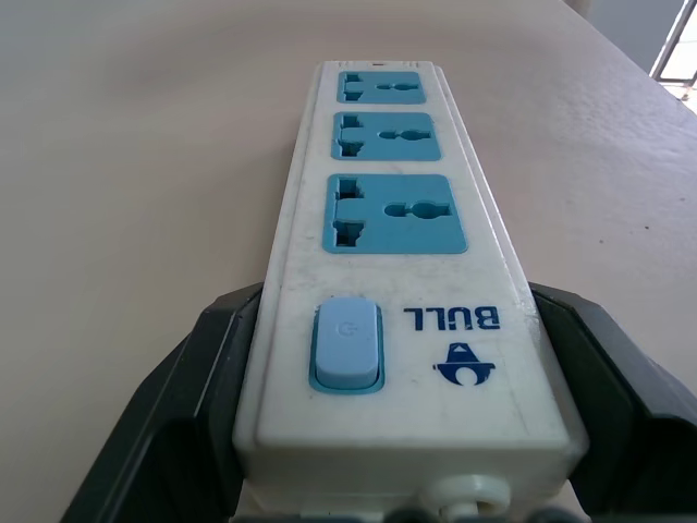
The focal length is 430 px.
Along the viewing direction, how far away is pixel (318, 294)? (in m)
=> Close to 0.084 meters.
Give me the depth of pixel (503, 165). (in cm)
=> Depth: 17.8 centimeters.
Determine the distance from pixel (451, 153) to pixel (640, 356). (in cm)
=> Close to 7.9 centimeters.
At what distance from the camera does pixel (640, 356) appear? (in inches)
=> I'd say 2.6 inches.
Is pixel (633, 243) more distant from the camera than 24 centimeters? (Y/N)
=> N
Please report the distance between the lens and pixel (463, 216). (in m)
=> Roughly 0.103 meters from the viewpoint.
